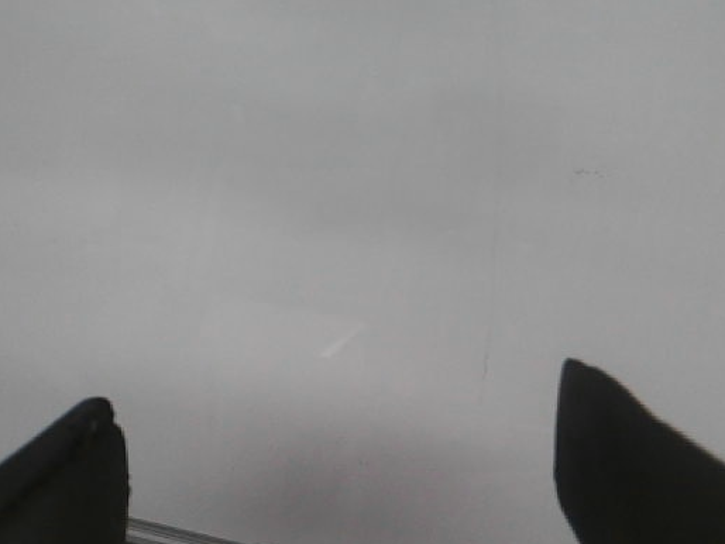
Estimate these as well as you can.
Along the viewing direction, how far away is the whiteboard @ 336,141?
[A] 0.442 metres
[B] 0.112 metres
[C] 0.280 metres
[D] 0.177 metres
C
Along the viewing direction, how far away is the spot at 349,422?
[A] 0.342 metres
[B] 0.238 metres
A
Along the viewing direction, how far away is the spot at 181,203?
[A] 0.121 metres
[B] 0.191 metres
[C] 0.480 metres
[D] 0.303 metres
D
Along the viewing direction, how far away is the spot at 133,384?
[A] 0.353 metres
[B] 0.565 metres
A
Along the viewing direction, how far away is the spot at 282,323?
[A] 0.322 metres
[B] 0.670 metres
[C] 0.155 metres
A
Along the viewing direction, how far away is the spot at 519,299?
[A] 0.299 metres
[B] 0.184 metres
A
